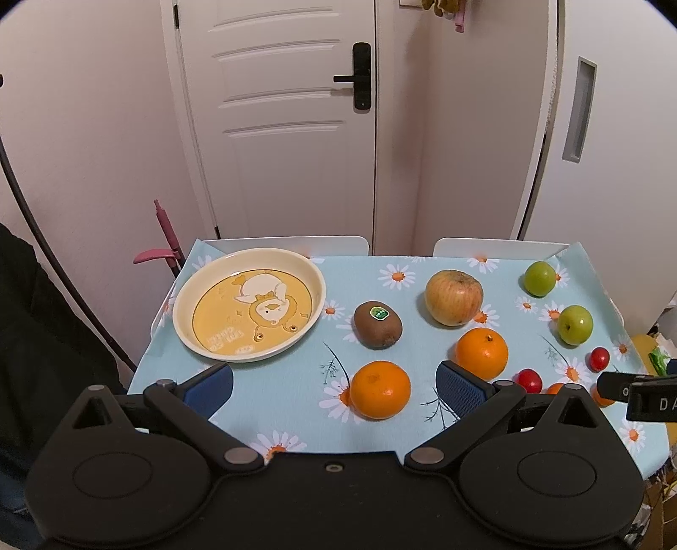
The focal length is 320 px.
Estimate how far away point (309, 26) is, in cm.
86.1
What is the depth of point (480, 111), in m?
0.604
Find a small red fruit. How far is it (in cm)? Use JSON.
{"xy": [527, 379], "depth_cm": 29.8}
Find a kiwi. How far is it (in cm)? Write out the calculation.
Position in the image: (377, 323)
Opposite edges: (372, 300), (383, 348)
Size in the image = √((383 − 372)² + (348 − 300)²) = 49 px
True size ≈ 5.8 cm
Depth = focal length × true size / size in the image = 320 × 5.8 / 49 = 37.9 cm
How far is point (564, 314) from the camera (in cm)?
34.5
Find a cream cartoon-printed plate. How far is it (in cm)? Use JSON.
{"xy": [252, 302], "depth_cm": 42.6}
